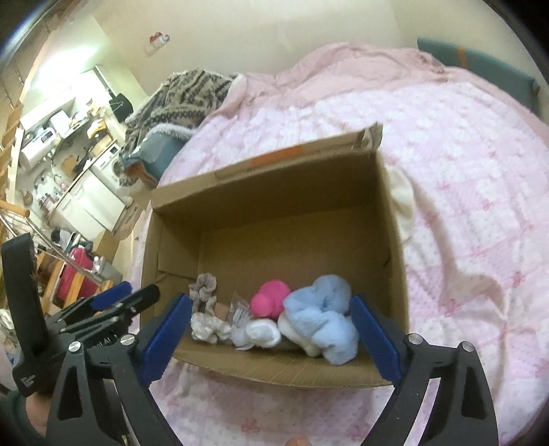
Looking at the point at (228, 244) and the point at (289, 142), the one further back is the point at (289, 142).
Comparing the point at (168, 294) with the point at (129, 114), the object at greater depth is the point at (129, 114).
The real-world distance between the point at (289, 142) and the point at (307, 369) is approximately 52.1 centimetres.
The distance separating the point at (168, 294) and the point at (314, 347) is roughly 20.4 centimetres.
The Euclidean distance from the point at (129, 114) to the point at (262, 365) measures 354.6 centimetres.
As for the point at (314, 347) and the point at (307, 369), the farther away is the point at (314, 347).
